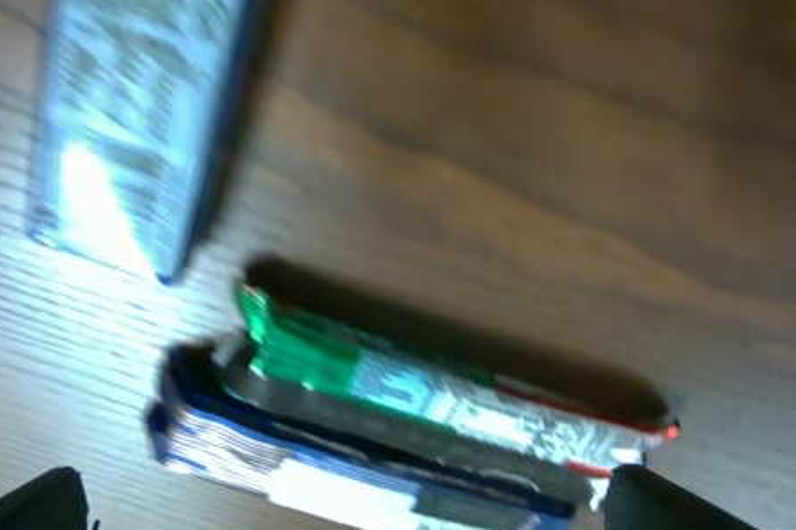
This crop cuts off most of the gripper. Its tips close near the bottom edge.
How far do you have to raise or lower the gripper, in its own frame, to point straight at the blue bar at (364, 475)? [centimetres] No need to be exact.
For the arm to point straight at the blue bar at (364, 475), its up/down shift in the gripper frame is 5 cm down.
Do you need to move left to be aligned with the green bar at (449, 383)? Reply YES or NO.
NO
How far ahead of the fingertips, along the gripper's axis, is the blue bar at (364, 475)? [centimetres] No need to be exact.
Counting only the direction the gripper points, the blue bar at (364, 475) is ahead of the jaw tips by 6 cm.
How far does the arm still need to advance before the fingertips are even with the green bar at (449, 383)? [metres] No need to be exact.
The along-axis distance from the fingertips to the green bar at (449, 383) works out to 0.06 m.
